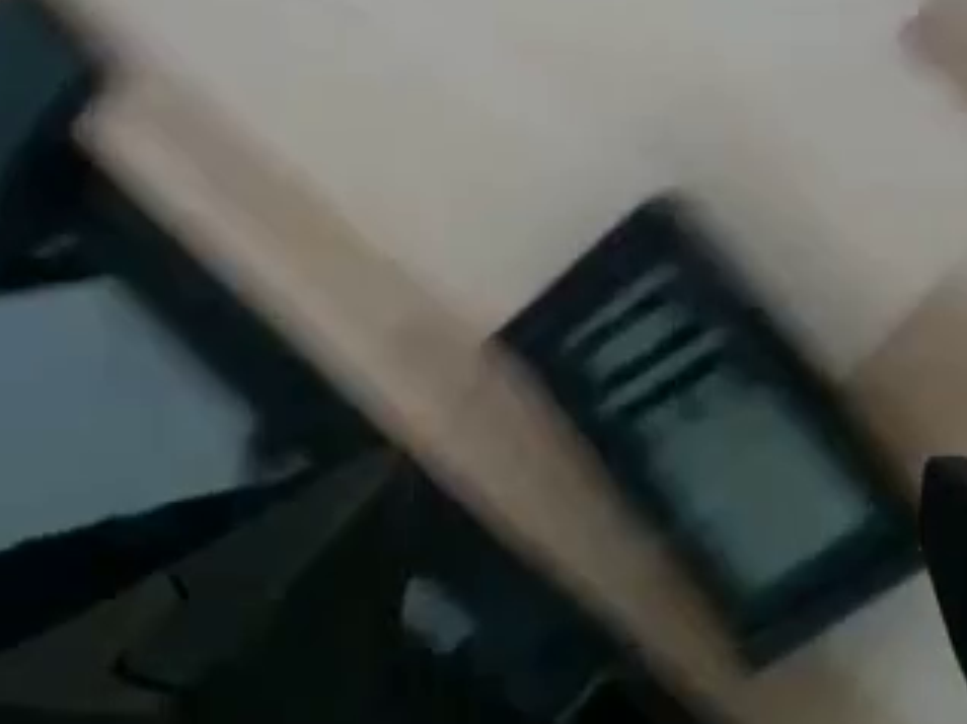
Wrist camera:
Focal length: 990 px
Can you tell whether the small flat black rectangle @ (x=716, y=457) is broader than 80 mm? Answer yes or no.
=> No.
How long is the small flat black rectangle @ (x=716, y=457) in reality?
=> 64 mm.
How far off is the small flat black rectangle @ (x=716, y=457) from whoever took this picture?
=> 142 mm.
